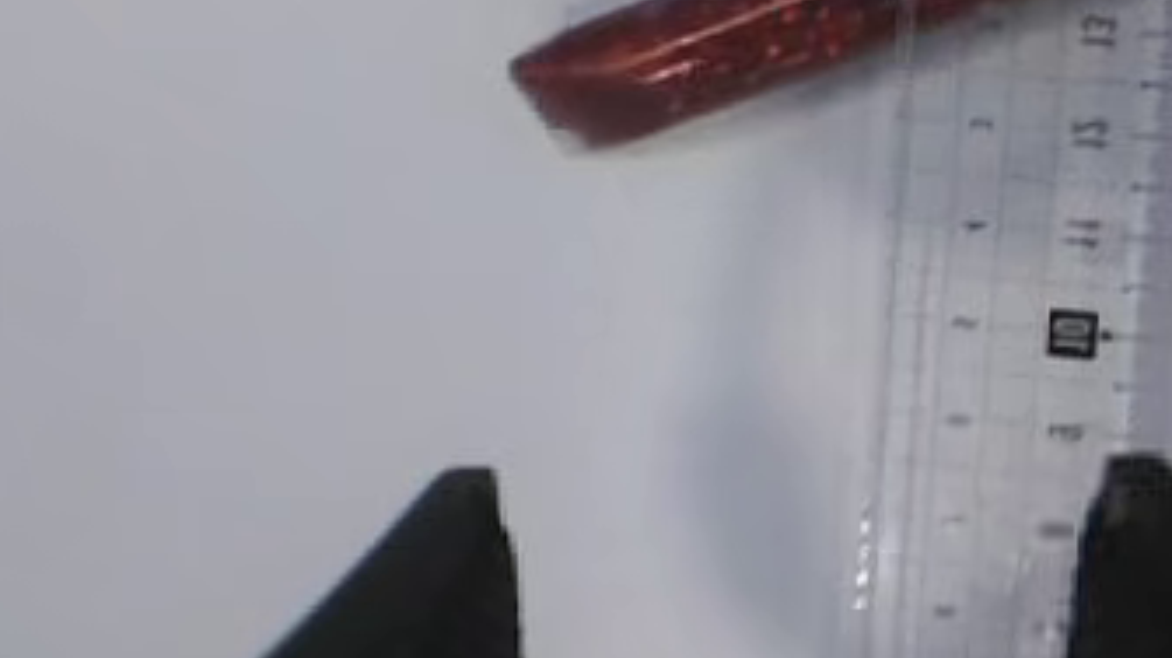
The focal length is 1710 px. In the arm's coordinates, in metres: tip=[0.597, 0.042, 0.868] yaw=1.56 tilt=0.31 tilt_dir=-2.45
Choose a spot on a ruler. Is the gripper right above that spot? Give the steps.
Ruler: at (1068, 127)
Going straight down, the gripper lands at: (891, 284)
Error right in the picture: about 0.018 m
Error up in the picture: about 0.017 m
Picture right, in the arm's axes = (cos(yaw), sin(yaw)) = (cos(1.56), sin(1.56)) = (0.011, 1.000)
Picture up, in the arm's axes = (-sin(yaw), cos(yaw)) = (-1.000, 0.011)
Move = error right * picture right + error up * picture up = 0.018 * (0.011, 1.000) + 0.017 * (-1.000, 0.011) = (-0.017, 0.018) m
Target = tip + move = (0.597, 0.042) + (-0.017, 0.018) = (0.580, 0.060) m
Length of the move = sqrt((-0.017)^2 + 0.018^2) = 0.025 m
Lined up (within 0.02 m)? 0.025 >= 0.02, so no
